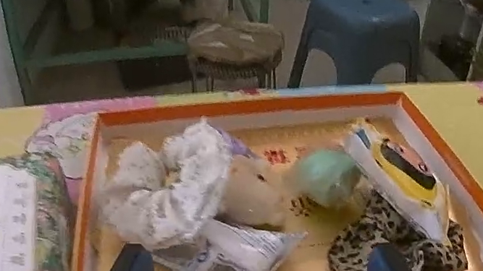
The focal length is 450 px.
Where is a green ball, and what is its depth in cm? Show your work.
Position in the image: (326, 178)
Edge pixels: (297, 161), (356, 189)
Span in the image = √((356 - 297)² + (189 - 161)²) = 65 px
True span ≈ 4.9 cm
Depth = focal length × true span / span in the image = 450 × 4.9 / 65 = 33.9 cm
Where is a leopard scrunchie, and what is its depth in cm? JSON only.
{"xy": [352, 251], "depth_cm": 29.3}
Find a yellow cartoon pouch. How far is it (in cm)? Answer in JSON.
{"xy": [402, 182], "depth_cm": 29.6}
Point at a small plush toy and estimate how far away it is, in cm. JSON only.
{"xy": [258, 193], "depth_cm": 30.0}
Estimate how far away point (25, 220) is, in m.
0.244
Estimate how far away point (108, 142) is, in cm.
38.9
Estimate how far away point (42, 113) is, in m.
0.438
